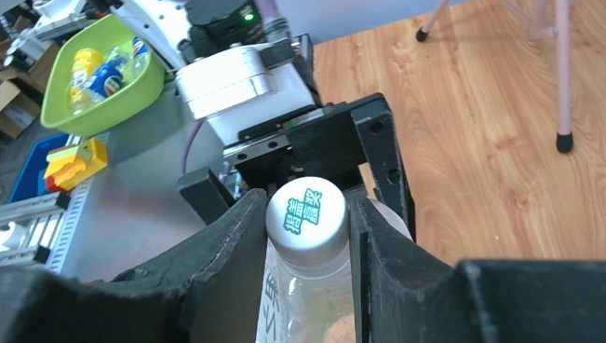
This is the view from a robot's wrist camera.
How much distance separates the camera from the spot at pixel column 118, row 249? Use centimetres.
70.0 cm
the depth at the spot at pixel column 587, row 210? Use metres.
0.451 m
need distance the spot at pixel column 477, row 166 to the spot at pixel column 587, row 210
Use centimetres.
13.7 cm
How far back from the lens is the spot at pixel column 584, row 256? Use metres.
0.429 m
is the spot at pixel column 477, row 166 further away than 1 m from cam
nope
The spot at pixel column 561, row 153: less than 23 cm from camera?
nope
